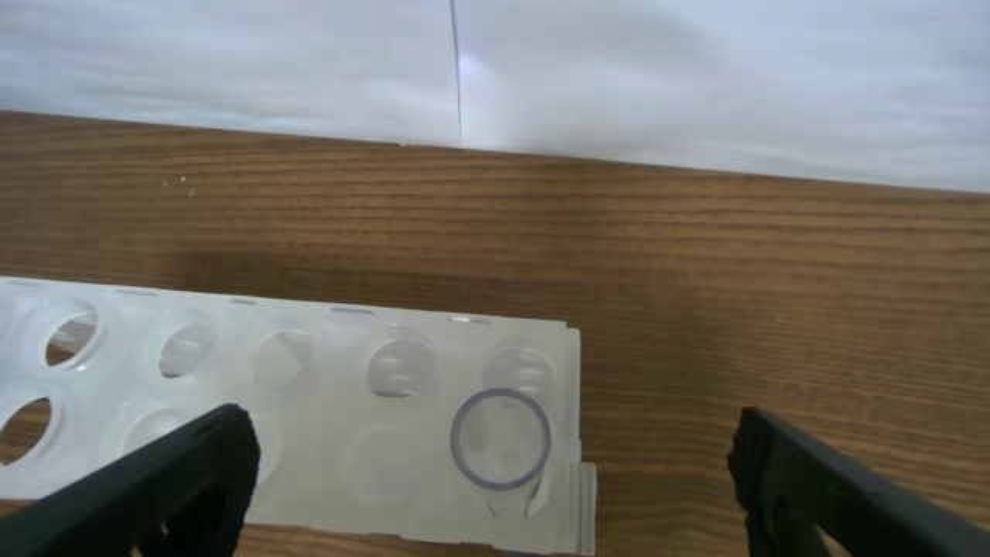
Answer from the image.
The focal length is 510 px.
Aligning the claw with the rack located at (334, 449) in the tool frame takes 40 millimetres to the left and 22 millimetres down.
